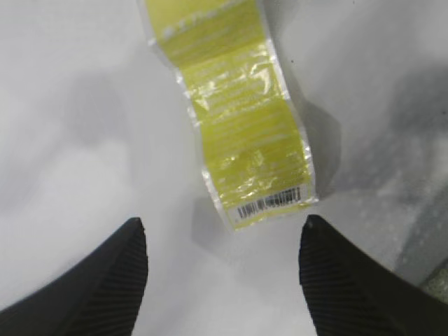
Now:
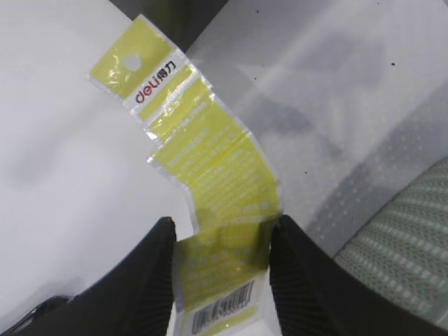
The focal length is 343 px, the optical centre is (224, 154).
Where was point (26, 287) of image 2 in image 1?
[57, 258]
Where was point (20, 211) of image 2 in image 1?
[43, 161]
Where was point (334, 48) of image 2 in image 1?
out of view
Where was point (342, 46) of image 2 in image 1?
out of view
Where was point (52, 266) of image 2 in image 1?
[88, 233]
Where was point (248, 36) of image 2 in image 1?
out of view
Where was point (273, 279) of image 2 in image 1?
on the gripper
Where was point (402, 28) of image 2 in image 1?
out of view
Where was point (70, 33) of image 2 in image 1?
out of view
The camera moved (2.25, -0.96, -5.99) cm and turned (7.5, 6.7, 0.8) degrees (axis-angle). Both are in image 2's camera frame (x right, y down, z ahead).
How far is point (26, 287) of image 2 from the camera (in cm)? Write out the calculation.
Match in image 1: (57, 258)
Lens distortion: small
With the camera's turn undone = (57, 258) rotated by (-7.5, -6.7, -0.8) degrees = (-5, 322)
Shift in y = 322 − 287 = 35 px
Pixels from centre = 322 − 154 = 168 px
Depth = (focal length × move down − pixels from centre × move ahead) ÷ shift = (343 × (-0.96) − 168 × (-5.99)) ÷ 35 = (-329.28 − (-1006.32)) ÷ 35 = 677.04 ÷ 35 = 19.3 cm
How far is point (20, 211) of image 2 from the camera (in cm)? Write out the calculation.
Match in image 1: (43, 161)
Lens distortion: small
With the camera's turn undone = (43, 161) rotated by (-7.5, -6.7, -0.8) degrees = (-14, 212)
Shift in x = -14 − 20 = -34 px
Pixels from centre = -14 − 224 = -238 px
Depth = (focal length × move right − pixels from centre × move ahead) ÷ shift = (343 × 2.25 − (-238) × (-5.99)) ÷ (-34) = (771.75 − 1425.62) ÷ (-34) = -653.87 ÷ (-34) = 19.2 cm
